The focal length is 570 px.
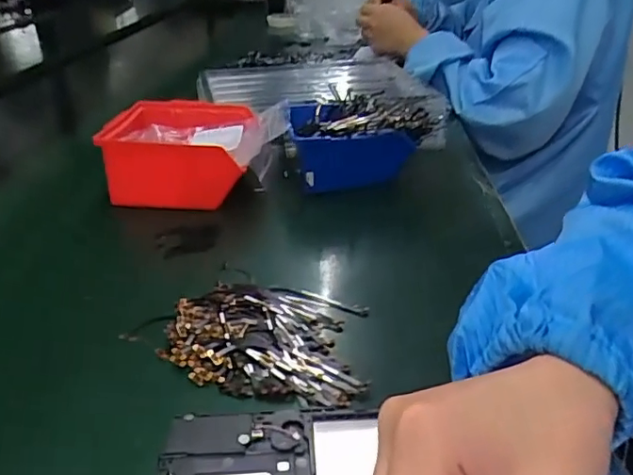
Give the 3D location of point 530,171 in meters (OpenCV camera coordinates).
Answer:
(0.311, -0.095, 0.828)

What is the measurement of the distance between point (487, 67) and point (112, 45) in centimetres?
94.0

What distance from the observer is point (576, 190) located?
0.83 metres

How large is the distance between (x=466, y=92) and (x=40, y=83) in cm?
94.3

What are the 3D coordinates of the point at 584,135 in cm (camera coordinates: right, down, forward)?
(37.2, -14.2, 79.3)

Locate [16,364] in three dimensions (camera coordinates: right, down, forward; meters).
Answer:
(-0.191, 0.081, 0.363)

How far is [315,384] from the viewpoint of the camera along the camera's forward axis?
31.9 cm

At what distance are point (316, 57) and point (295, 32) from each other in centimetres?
13.0

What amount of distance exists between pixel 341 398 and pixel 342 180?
0.27m

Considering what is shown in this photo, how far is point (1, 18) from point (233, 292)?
125.4 cm

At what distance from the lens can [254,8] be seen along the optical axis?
1.39 meters

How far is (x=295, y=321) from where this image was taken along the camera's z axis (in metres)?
0.37

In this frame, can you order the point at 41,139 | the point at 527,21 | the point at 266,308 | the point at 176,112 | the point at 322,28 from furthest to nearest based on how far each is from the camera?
the point at 41,139 > the point at 322,28 > the point at 527,21 > the point at 176,112 > the point at 266,308

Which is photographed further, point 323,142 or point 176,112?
point 176,112

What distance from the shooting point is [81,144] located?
141.5cm

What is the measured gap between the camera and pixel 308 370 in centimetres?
32.7

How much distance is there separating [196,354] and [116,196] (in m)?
0.22

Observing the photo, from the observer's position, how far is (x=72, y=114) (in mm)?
1343

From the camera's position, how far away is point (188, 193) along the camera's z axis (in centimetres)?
50.1

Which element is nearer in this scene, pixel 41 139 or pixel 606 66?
pixel 606 66

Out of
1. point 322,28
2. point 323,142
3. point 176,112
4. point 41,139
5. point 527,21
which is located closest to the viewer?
point 323,142

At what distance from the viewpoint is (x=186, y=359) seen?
1.100 ft

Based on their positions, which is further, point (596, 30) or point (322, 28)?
point (322, 28)
